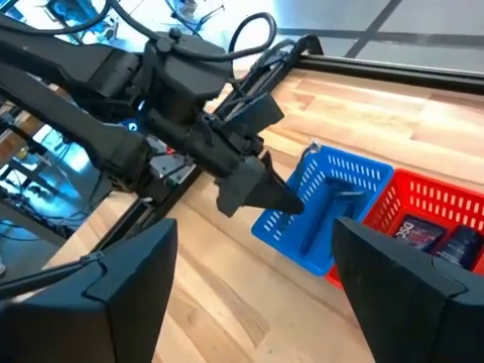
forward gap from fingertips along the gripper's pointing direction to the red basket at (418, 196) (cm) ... 24.7
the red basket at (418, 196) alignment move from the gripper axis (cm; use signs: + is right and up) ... 20.4, -9.1
